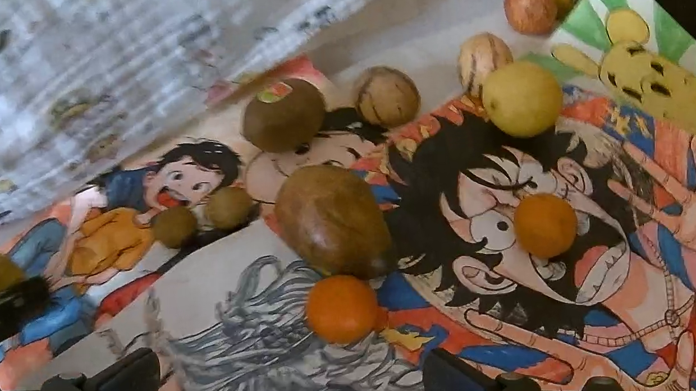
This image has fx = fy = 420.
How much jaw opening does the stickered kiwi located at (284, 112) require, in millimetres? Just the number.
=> 62
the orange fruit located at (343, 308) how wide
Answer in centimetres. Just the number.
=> 3
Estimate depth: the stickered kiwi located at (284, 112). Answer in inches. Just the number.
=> 11
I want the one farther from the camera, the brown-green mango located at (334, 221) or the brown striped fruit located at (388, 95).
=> brown striped fruit
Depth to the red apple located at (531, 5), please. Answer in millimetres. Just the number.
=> 334
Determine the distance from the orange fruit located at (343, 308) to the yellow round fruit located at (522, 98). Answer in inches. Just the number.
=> 8
